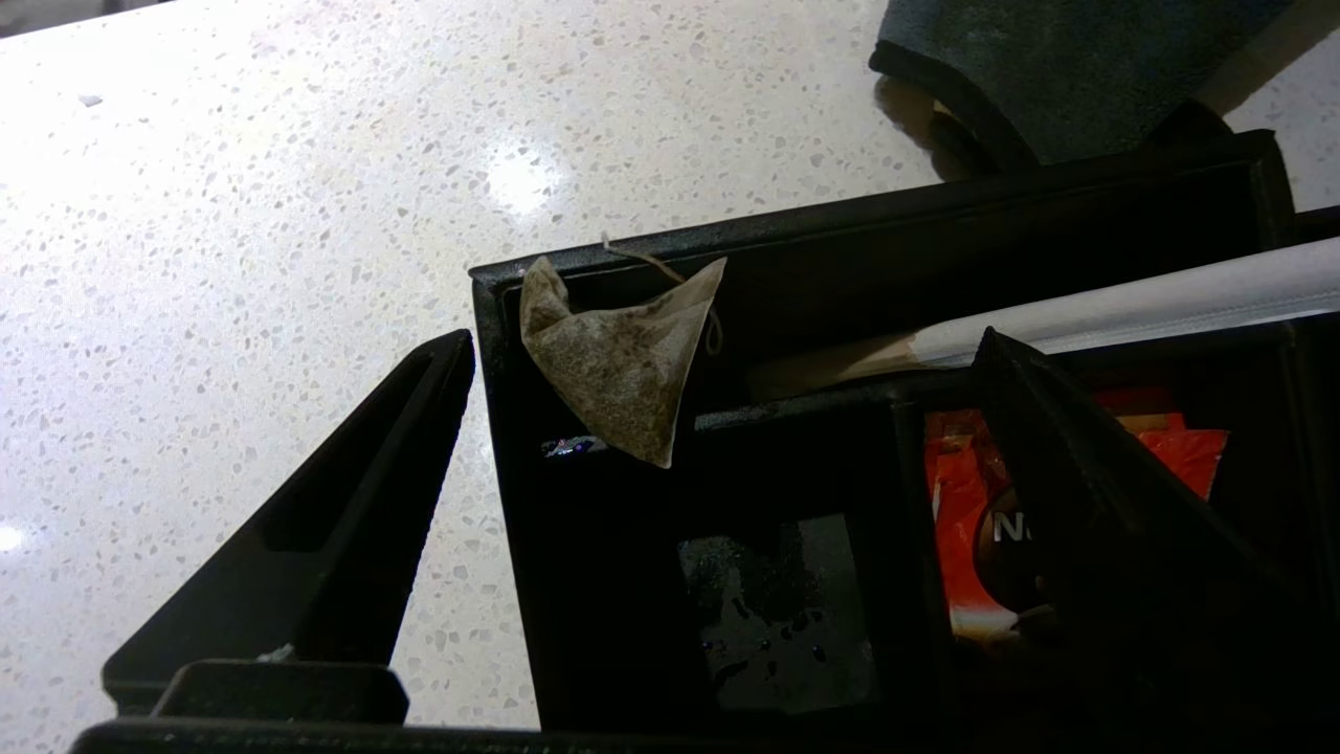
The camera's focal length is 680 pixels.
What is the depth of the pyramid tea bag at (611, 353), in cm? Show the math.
True size ≈ 3.3 cm
Edge pixels: (523, 342), (698, 364)
Apparent size = √((698 - 523)² + (364 - 342)²) = 176 px
Distance = focal length · true size / apparent size = 680 · 3.3 / 176 = 12.8 cm
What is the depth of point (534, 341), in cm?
12.5
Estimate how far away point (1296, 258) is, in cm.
12.3
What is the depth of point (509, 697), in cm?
20.3
